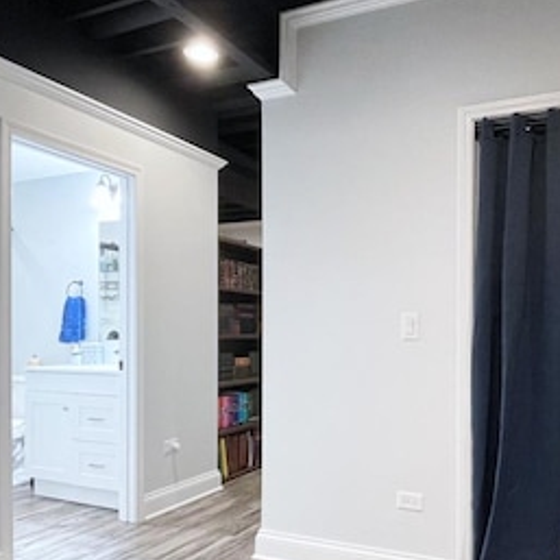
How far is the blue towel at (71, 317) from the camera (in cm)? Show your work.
Endpoints: (73, 295), (71, 344)
True span ≈ 42.6 cm
Span in pixels = √((73 − 71)² + (344 − 295)²) = 49 px
Focal length ≈ 570 px
Depth = focal length × true span ÷ span in pixels = 570 × 42.6 ÷ 49 = 495.6 cm
